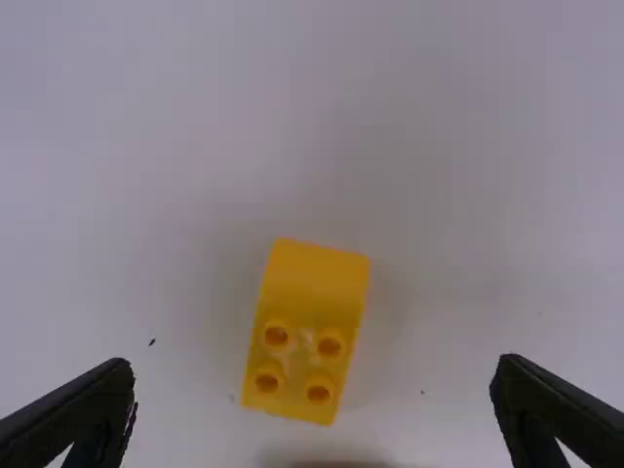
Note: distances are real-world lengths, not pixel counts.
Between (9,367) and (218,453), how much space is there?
3.48 inches

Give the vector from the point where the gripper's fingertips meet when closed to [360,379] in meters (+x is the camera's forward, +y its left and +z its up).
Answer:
(0.044, -0.016, -0.017)

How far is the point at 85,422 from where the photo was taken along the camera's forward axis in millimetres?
74

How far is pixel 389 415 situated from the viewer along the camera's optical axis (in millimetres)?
142

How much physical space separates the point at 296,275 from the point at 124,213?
0.214ft

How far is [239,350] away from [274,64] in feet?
0.321

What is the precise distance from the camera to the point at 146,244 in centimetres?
13.2

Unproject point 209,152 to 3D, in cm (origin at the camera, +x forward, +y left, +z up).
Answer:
(12.3, 3.4, 2.8)

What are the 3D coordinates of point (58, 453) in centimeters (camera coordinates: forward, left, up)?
(6.7, 4.5, -3.8)

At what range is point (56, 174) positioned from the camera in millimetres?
128

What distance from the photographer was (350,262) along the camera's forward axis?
0.118m

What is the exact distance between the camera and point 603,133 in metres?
0.115

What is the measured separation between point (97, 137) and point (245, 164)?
0.162 ft

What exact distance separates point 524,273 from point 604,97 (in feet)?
0.190

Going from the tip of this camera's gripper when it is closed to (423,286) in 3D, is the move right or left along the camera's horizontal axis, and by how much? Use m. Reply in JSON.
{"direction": "right", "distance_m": 0.037}

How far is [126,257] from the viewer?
134 millimetres

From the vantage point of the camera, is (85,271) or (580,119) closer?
(580,119)

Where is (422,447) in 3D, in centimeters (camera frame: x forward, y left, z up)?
(14.4, -4.2, -7.9)

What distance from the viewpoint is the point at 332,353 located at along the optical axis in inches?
4.41

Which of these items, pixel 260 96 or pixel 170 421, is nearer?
pixel 260 96

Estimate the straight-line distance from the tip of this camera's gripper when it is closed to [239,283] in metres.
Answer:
0.050

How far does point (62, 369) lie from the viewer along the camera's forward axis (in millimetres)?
146

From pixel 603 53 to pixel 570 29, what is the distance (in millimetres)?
12

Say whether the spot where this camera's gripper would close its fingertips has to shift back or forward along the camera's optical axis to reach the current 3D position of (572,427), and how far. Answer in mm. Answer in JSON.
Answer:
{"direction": "back", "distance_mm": 29}

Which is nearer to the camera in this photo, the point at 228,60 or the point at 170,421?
the point at 228,60
